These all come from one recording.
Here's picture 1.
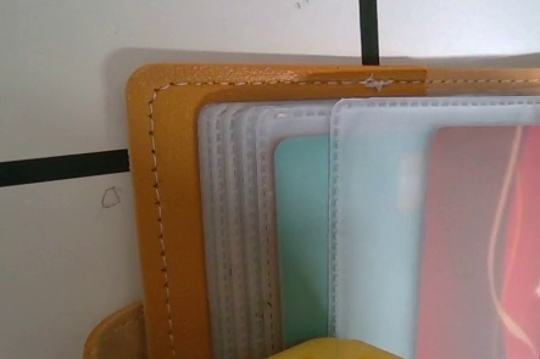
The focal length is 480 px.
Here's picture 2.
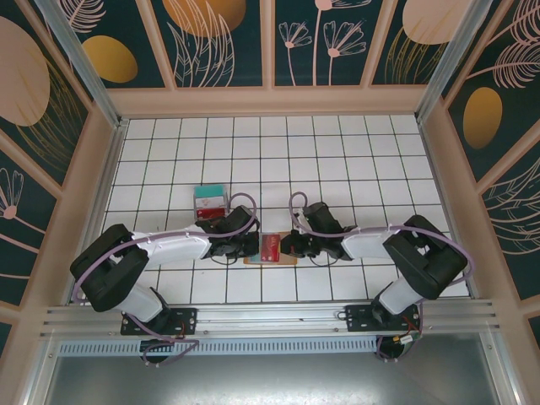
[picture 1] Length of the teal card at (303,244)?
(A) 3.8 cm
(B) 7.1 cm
A
